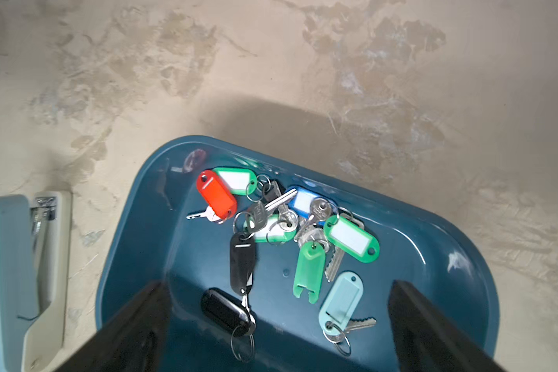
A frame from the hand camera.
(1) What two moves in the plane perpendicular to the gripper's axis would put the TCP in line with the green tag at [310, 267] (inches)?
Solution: Right: 1.0 in, down: 3.9 in.
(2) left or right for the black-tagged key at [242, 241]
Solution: Left.
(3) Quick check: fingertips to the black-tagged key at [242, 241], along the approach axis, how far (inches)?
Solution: 4.5 in.
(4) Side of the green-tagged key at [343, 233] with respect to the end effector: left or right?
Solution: Right.
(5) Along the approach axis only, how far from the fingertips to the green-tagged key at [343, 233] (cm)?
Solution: 10.5 cm.
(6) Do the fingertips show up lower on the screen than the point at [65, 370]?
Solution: No.
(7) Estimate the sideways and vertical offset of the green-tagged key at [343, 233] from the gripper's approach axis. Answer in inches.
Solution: Right: 2.1 in, down: 2.7 in.
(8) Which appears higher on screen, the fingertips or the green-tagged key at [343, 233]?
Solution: The green-tagged key at [343, 233].
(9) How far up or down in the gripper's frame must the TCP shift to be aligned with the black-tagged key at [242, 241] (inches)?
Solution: Down: 3.4 in.
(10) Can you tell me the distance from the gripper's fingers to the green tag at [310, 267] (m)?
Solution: 0.141 m.
